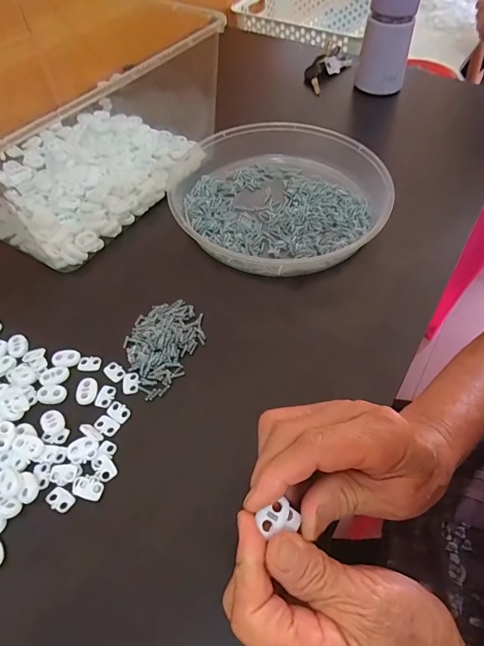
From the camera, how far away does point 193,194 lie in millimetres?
460

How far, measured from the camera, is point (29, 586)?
0.812 ft

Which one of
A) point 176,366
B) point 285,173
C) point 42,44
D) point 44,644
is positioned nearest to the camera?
point 44,644

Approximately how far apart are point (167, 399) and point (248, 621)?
0.179 meters

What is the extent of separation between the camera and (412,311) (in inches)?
14.00

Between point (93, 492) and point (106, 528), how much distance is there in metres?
0.025

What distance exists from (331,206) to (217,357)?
0.735 feet

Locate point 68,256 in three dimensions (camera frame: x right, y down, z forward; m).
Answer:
(-0.171, -0.066, 0.403)

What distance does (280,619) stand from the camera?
6.63 inches

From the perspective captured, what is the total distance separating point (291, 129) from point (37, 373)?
39.4 centimetres

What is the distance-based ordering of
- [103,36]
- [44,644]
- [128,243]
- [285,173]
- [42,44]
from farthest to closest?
[103,36], [42,44], [285,173], [128,243], [44,644]

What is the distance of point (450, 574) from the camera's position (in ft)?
0.905

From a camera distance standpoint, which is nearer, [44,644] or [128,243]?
[44,644]

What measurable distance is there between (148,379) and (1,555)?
14.6 centimetres

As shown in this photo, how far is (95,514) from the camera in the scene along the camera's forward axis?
27.2 cm

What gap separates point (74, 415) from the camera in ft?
1.030

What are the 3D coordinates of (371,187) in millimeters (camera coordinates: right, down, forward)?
(148, -153, 441)

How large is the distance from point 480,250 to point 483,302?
49.9 cm

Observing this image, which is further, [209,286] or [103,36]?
[103,36]

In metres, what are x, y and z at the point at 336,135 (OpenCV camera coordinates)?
(0.115, -0.226, 0.474)

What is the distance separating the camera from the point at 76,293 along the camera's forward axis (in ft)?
1.291

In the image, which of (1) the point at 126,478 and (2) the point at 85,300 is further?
(2) the point at 85,300

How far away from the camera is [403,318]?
0.354 metres
